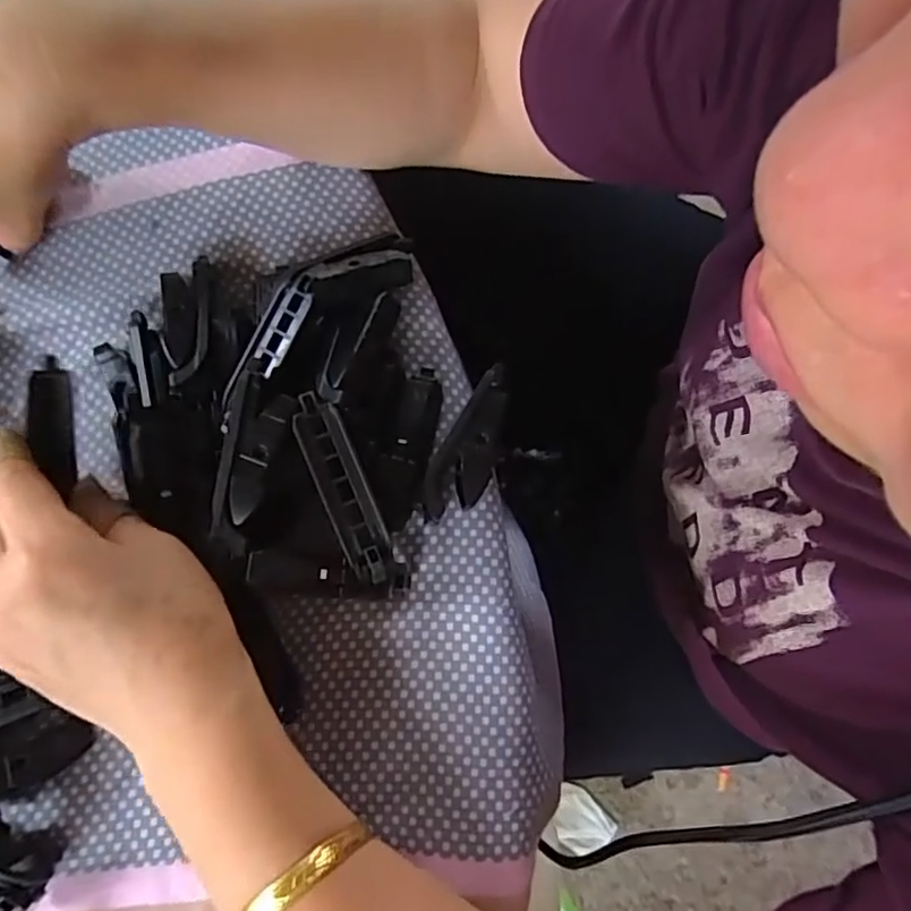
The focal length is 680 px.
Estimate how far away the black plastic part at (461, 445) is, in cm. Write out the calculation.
Endpoints: (507, 392), (426, 521)
Real span ≈ 6.5 cm
Apparent span = √((507 − 426)² + (521 − 392)²) = 152 px
Distance = focal length × real span ÷ apparent span = 680 × 6.5 ÷ 152 = 29.1 cm
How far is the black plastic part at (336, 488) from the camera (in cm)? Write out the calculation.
Endpoints: (304, 392), (383, 583)
Real span ≈ 7.9 cm
Apparent span = √((383 − 304)² + (583 − 392)²) = 207 px
Distance = focal length × real span ÷ apparent span = 680 × 7.9 ÷ 207 = 26.0 cm
